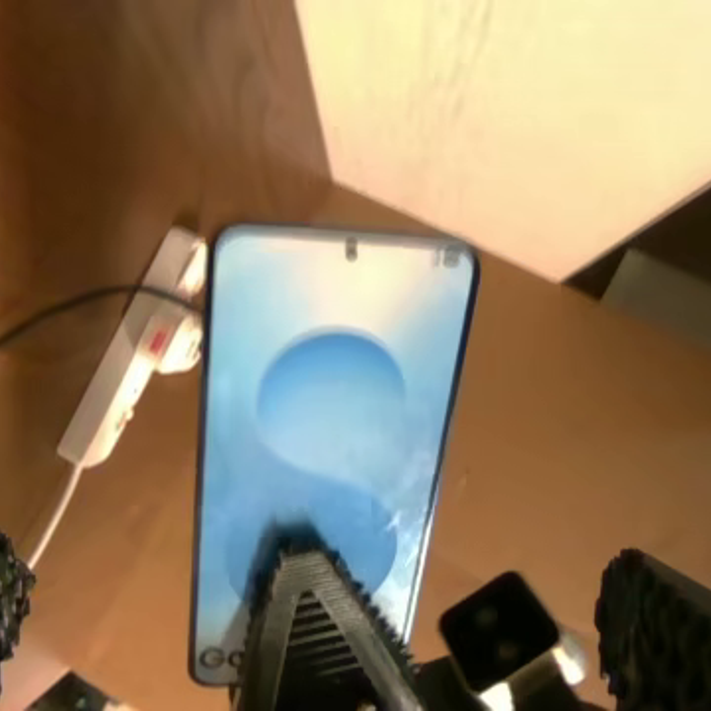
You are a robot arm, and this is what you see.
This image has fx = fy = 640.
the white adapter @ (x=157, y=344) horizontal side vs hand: left
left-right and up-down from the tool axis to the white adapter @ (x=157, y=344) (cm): left 12, down 14
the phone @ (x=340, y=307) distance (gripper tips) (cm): 9
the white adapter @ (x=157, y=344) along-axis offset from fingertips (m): 0.37
